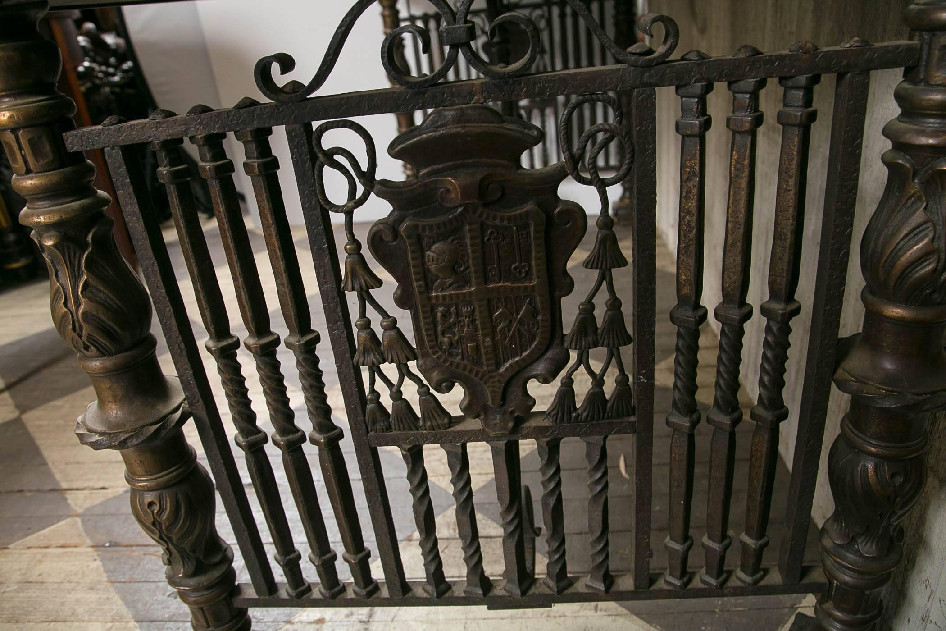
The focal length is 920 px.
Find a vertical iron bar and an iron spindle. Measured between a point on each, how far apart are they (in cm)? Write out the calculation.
Vertical iron bar: at (687, 326), depth ≈ 84.2 cm
Iron spindle: at (730, 319), depth ≈ 83.6 cm
Offset across the image ≈ 3.9 cm
Depth offset = 84.2 - 83.6 = 0.6 cm
Straight-line distance = √(offset across the image² + depth offset²) = √(3.9² + 0.6²) = 3.9 cm
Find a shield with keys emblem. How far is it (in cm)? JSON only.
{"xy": [479, 258], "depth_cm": 82.0}
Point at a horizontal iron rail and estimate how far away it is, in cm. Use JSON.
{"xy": [502, 94], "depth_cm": 77.2}
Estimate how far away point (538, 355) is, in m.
0.87
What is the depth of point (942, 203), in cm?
74.3
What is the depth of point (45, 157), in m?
0.82
